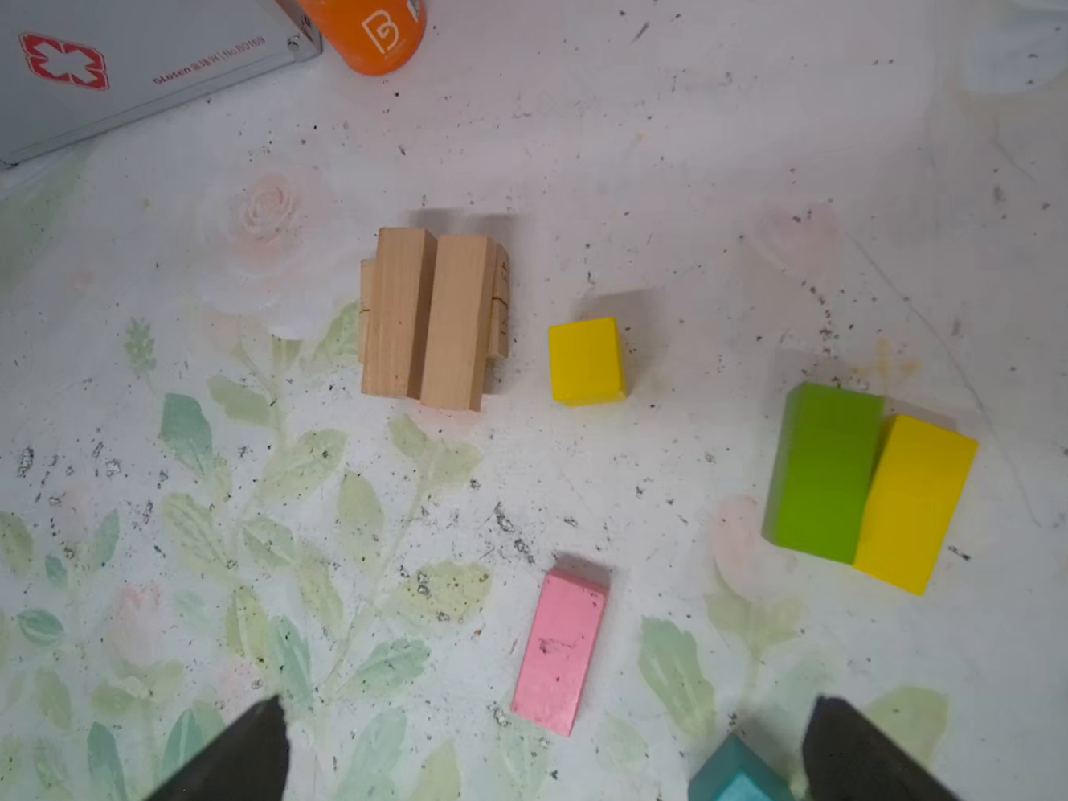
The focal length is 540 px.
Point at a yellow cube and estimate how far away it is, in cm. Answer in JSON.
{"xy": [587, 344], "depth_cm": 22.9}
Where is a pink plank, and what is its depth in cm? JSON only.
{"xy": [570, 609], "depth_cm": 23.7}
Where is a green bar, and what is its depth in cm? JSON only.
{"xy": [828, 445], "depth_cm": 20.5}
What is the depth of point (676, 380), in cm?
24.9
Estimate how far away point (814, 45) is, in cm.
24.6
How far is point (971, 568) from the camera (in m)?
0.217
